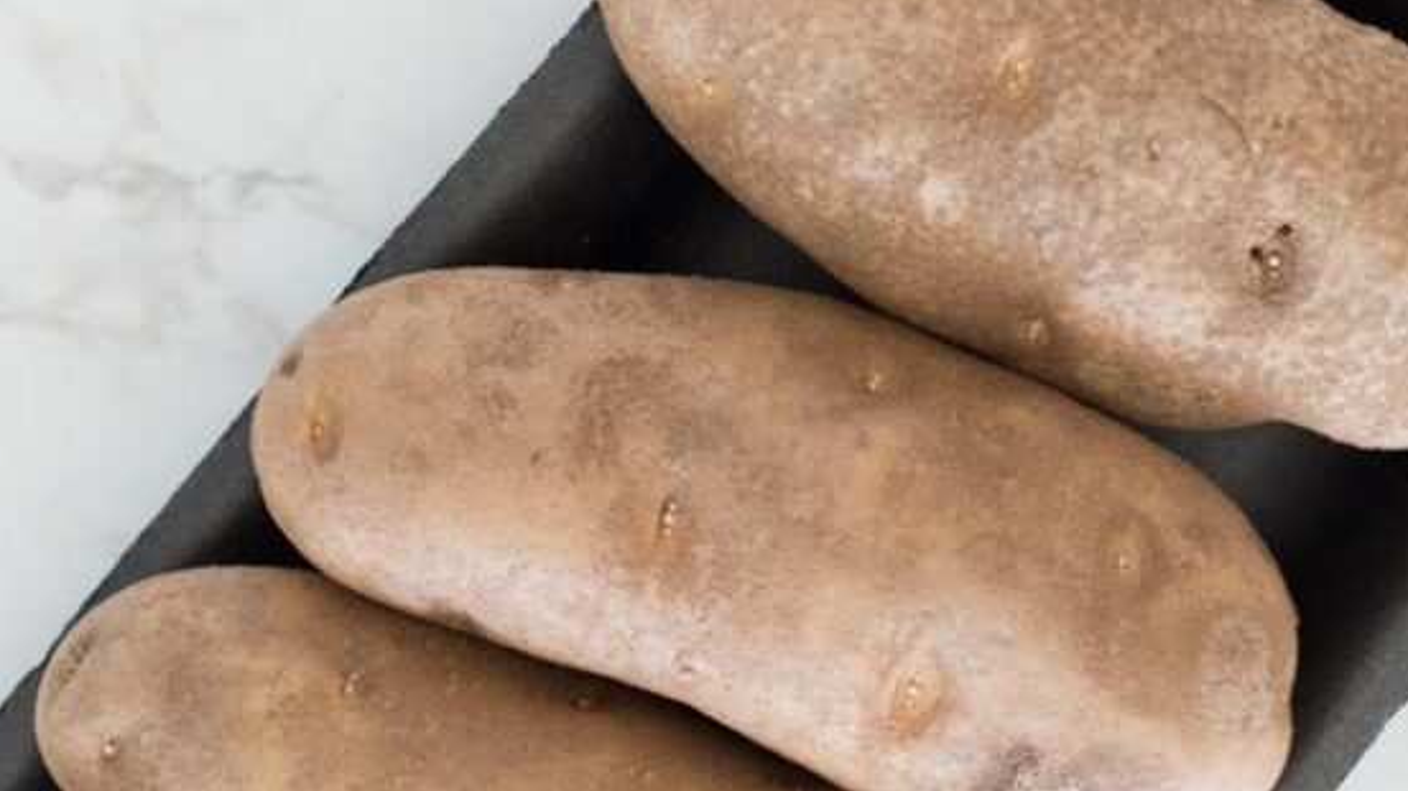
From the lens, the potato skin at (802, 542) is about 18.1 inches away.
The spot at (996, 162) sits 18.0 inches from the camera.
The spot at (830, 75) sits 18.1 inches from the camera.
